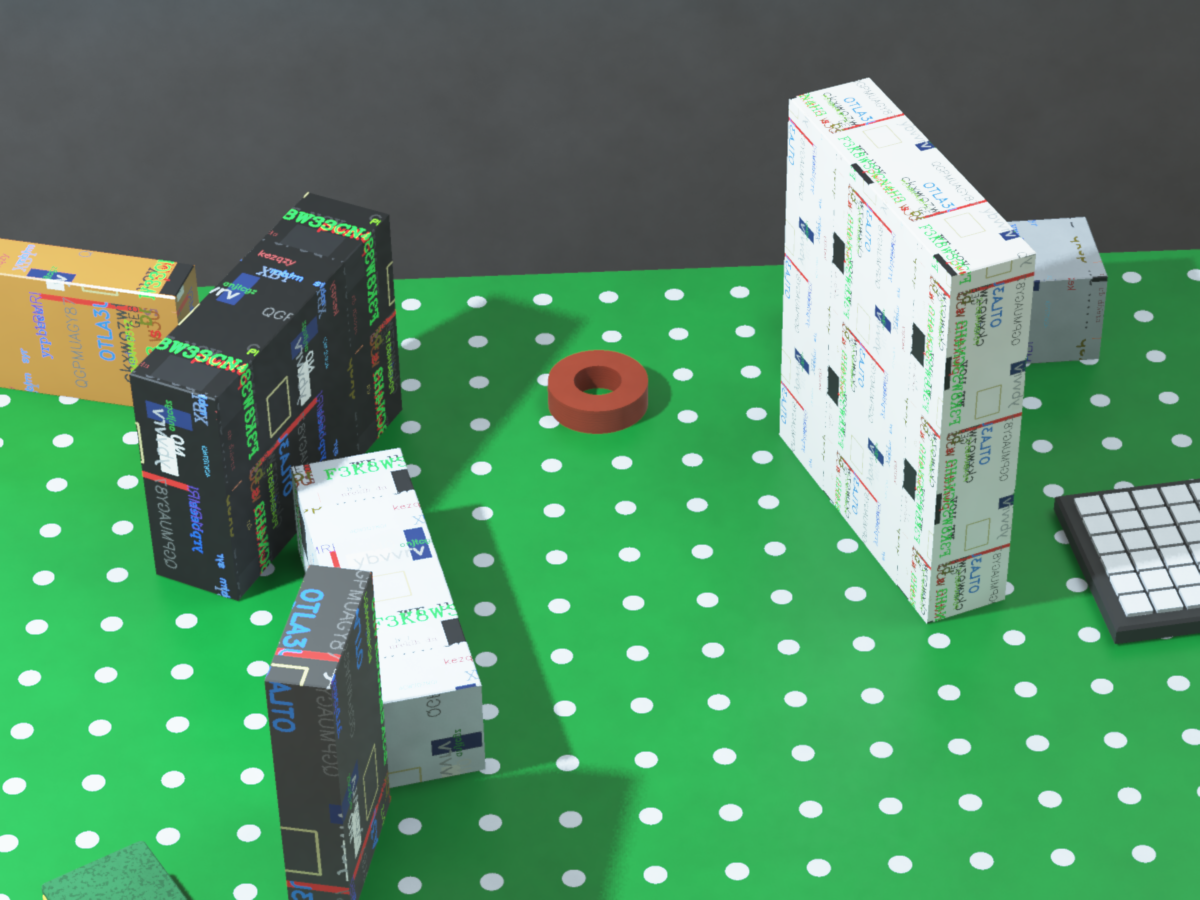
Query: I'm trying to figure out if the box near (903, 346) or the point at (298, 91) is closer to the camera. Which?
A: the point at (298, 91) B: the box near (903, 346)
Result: B
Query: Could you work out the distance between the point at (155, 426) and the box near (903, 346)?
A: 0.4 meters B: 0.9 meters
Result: A
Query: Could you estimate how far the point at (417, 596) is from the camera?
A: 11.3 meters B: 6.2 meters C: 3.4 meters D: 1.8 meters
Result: D
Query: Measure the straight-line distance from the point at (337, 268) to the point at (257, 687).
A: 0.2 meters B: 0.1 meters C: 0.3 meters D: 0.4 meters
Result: C
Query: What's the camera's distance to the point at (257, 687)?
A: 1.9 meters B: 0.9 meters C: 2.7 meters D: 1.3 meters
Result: A
